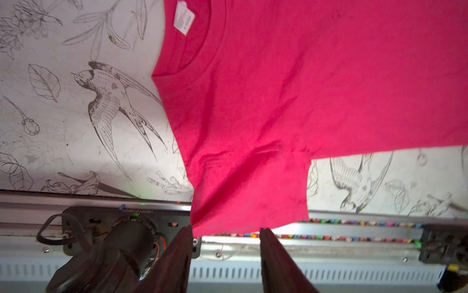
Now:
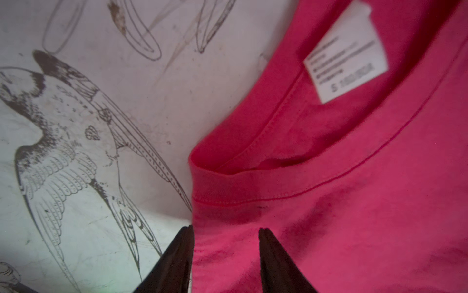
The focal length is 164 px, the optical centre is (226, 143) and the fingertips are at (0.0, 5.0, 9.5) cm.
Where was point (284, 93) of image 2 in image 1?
[175, 39]
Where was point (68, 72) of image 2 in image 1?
[100, 65]
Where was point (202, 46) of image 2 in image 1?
[142, 37]
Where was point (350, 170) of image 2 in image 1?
[213, 56]
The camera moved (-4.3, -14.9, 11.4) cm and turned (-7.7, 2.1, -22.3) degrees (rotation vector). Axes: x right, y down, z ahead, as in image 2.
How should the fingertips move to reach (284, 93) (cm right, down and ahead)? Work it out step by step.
Same point in image 1: (175, 39)
Lens distortion: small, but non-square pixels can throw off triangulation
Depth ≈ 7.9 cm
Right of the camera = (x - centre x) · depth / focal length = (284 - 226) · 7.9 / 164 = 2.8 cm
Down from the camera = (y - centre y) · depth / focal length = (93 - 143) · 7.9 / 164 = -2.4 cm
From the fingertips = (right, down, depth) - fingertips = (2.8, -2.4, 7.9) - (0.0, 5.0, 9.5) = (2.8, -7.4, -1.6) cm
Between the fingers? no
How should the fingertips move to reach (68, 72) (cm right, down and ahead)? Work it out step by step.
Same point in image 1: (100, 65)
Lens distortion: small, but non-square pixels can throw off triangulation
Depth ≈ 7.8 cm
Right of the camera ≈ -7.5 cm
Down from the camera ≈ -3.2 cm
From the fingertips = (right, down, depth) - fingertips = (-7.5, -3.2, 7.8) - (0.0, 5.0, 9.5) = (-7.5, -8.2, -1.7) cm
Between the fingers? no
